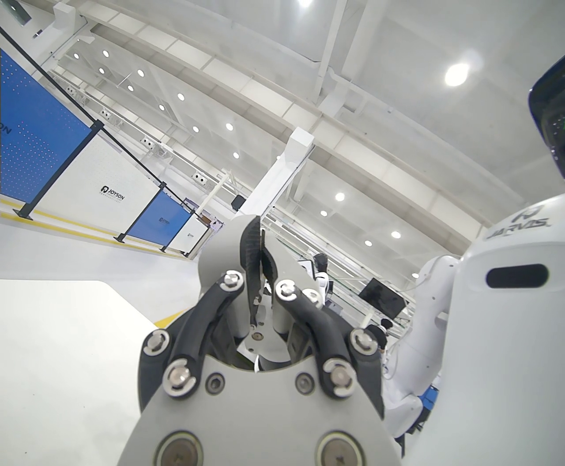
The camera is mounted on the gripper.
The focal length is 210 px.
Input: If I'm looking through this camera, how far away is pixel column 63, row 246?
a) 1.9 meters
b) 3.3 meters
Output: a) 1.9 meters
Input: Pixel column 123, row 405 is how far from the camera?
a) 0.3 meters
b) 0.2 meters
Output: a) 0.3 meters
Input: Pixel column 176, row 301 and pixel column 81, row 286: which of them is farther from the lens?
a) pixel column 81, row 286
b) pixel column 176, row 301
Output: b) pixel column 176, row 301
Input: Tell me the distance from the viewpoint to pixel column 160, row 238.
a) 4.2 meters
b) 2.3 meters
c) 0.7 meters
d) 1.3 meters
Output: a) 4.2 meters
